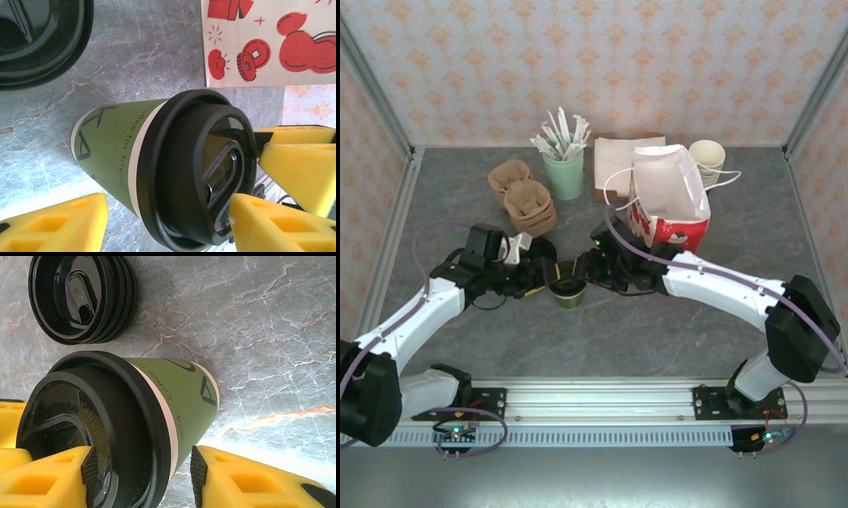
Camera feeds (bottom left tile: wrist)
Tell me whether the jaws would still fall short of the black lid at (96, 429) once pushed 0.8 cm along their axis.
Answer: Yes
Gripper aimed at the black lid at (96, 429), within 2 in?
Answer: Yes
